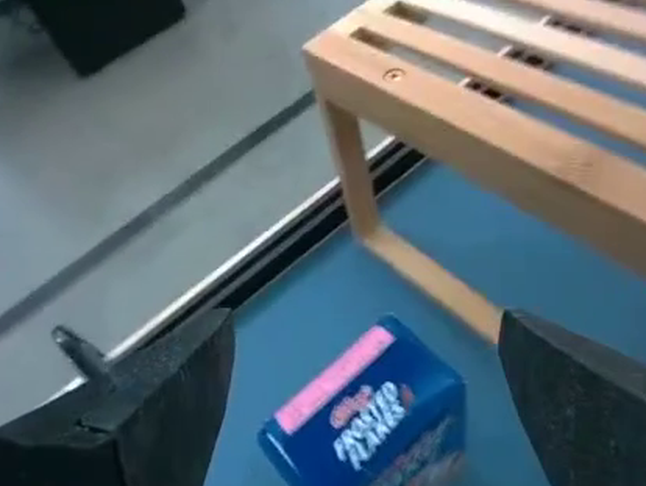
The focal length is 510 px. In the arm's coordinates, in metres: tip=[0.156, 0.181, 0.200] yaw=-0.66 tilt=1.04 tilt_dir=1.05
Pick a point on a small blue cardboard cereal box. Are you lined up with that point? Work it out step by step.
Small blue cardboard cereal box: at (361, 441)
Going straight down, the gripper lands at: (415, 461)
Gap right in the image ≈ -0.017 m
Gap up in the image ≈ 0.003 m
Image right, in the arm's axes = (cos(yaw), sin(yaw)) = (cos(-0.66), sin(-0.66)) = (0.790, -0.613)
Image up, in the arm's axes = (-sin(yaw), cos(yaw)) = (0.613, 0.790)
Move = gap right × image right + gap up × image up = -0.017 × (0.790, -0.613) + 0.003 × (0.613, 0.790) = (-0.012, 0.013) m
Target = tip + move = (0.156, 0.181) + (-0.012, 0.013) = (0.144, 0.194) m
Length of the move = √((-0.012)² + 0.013²) = 0.018 m
Lined up (within 0.02 m)? 0.018 < 0.02, so yes
